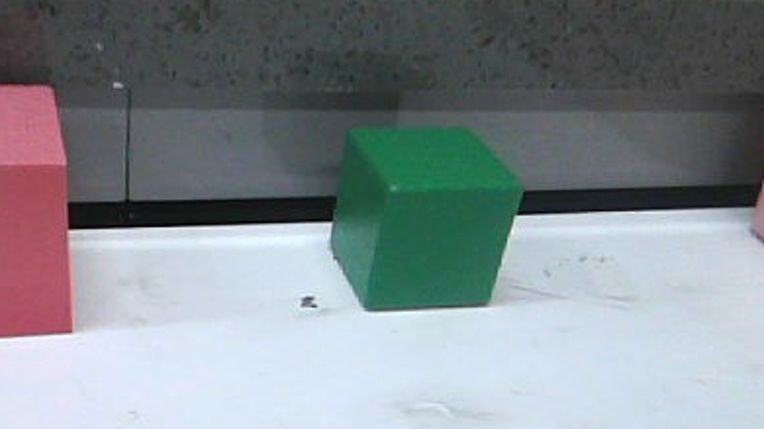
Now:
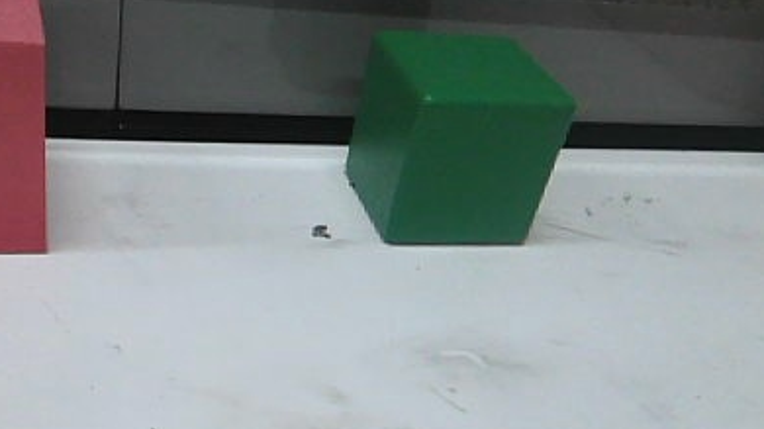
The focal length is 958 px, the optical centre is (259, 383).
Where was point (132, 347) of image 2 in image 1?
[147, 412]
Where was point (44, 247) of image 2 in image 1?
[69, 328]
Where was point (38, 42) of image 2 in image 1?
[60, 163]
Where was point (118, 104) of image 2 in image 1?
[128, 197]
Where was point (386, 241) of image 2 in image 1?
[366, 309]
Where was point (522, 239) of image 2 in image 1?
[486, 301]
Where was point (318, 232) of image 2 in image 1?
[306, 302]
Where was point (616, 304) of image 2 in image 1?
[570, 356]
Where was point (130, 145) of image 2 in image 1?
[139, 233]
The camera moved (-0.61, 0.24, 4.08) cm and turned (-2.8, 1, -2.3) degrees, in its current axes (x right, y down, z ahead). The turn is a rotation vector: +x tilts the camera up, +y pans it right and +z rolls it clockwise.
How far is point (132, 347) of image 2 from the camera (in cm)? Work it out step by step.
In image 1: (147, 412)
Lens distortion: small
With the camera's turn undone = (147, 412) rotated by (2.8, -1, 2.3) degrees = (130, 360)
Disparity in y = 360 - 347 = 13 px
Pixels from centre = 360 - 383 = -23 px
Depth = (focal length * move down - pixels from centre * move ahead) / disparity = (958 * 0.24 - (-23) * 4.08) / 13 = (229.92 - (-93.84)) / 13 = 323.76 / 13 = 24.9 cm
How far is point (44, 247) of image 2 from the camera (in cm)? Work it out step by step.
In image 1: (69, 328)
Lens distortion: small
With the camera's turn undone = (69, 328) rotated by (2.8, -1, 2.3) degrees = (54, 273)
Disparity in y = 273 - 247 = 26 px
Pixels from centre = 273 - 383 = -110 px
Depth = (focal length * move down - pixels from centre * move ahead) / disparity = (958 * 0.24 - (-110) * 4.08) / 26 = (229.92 - (-448.8)) / 26 = 678.72 / 26 = 26.1 cm
